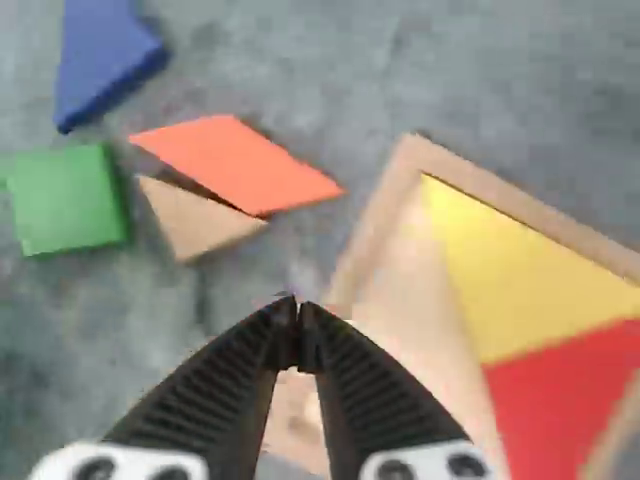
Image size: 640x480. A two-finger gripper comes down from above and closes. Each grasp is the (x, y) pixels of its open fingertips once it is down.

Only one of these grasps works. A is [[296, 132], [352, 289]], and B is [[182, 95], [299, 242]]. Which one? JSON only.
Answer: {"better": "B", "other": "slips"}

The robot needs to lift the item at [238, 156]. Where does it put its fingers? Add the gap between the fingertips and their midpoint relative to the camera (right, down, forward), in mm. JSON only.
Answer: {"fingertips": [[200, 91], [274, 256]], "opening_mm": 64, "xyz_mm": [-33, -23, 161]}

